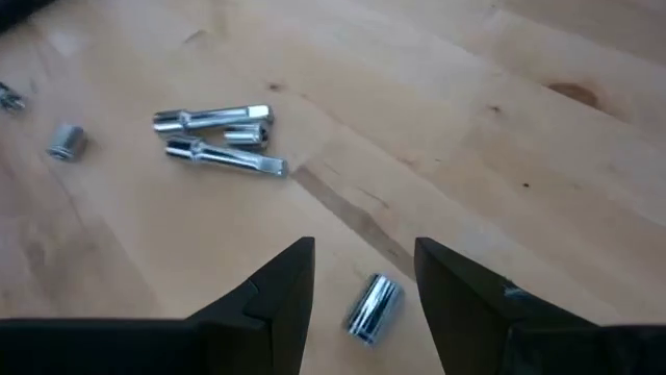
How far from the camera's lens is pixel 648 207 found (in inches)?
5.72

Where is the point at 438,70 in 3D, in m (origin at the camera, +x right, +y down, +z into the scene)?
(0.062, -0.072, 0.202)

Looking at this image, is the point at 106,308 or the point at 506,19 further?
the point at 506,19

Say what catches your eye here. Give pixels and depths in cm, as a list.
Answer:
- short silver socket (372, 305): 13.4 cm

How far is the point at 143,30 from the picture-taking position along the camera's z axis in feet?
0.899

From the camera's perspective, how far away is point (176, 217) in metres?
0.184

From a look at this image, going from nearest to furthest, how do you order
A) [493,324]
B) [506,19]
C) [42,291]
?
[493,324] < [42,291] < [506,19]

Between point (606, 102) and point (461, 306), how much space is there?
0.542 feet

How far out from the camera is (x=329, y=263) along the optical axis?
0.158 m

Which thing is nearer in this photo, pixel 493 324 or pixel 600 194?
pixel 493 324

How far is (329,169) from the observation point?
0.182 metres

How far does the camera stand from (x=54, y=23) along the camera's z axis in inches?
11.91

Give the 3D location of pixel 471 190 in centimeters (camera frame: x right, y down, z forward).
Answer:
(6.7, 0.0, 16.3)

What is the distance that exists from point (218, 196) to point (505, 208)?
147 millimetres

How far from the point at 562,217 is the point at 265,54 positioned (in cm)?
20.3

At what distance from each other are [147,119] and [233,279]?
13.4 centimetres

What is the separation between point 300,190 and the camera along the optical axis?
0.587 feet

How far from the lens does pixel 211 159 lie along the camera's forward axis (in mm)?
189
